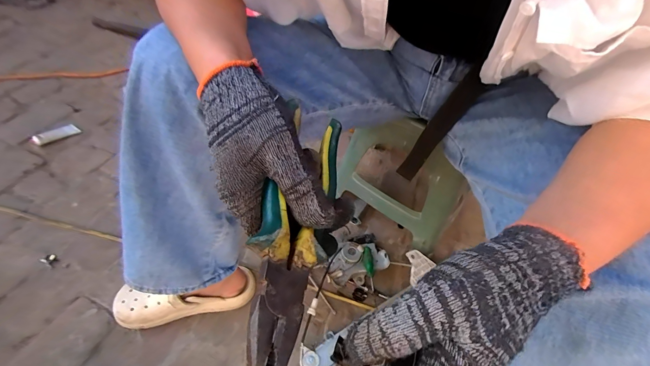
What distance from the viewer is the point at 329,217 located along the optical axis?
0.627 feet

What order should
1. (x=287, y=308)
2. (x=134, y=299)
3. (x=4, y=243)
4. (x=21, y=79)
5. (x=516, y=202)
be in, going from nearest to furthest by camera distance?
(x=287, y=308)
(x=516, y=202)
(x=134, y=299)
(x=4, y=243)
(x=21, y=79)

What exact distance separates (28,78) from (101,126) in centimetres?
41.0

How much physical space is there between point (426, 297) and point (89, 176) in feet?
3.056

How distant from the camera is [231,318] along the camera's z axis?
59.6 centimetres

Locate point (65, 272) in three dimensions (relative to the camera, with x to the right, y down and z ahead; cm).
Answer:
(-54.8, 18.9, 62.6)

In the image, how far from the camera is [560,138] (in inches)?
11.94

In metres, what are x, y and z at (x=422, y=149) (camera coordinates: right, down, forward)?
(0.158, -0.054, 0.481)

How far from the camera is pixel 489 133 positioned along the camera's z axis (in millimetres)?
376

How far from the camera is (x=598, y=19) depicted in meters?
0.183

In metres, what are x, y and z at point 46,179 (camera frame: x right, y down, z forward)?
(-0.722, -0.008, 0.770)

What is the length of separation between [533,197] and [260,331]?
0.261 meters

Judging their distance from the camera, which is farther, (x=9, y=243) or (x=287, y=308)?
(x=9, y=243)

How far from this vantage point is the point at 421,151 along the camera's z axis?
0.484 m

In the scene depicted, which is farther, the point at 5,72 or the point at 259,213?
the point at 5,72

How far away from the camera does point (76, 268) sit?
0.636 meters

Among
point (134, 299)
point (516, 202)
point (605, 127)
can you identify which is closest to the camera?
point (605, 127)

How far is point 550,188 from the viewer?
0.227 m

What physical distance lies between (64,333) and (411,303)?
2.312 ft

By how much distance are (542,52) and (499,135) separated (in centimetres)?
14.3

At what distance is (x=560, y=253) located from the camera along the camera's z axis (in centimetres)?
16.3

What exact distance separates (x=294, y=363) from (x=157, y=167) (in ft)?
1.419

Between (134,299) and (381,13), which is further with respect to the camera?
(134,299)
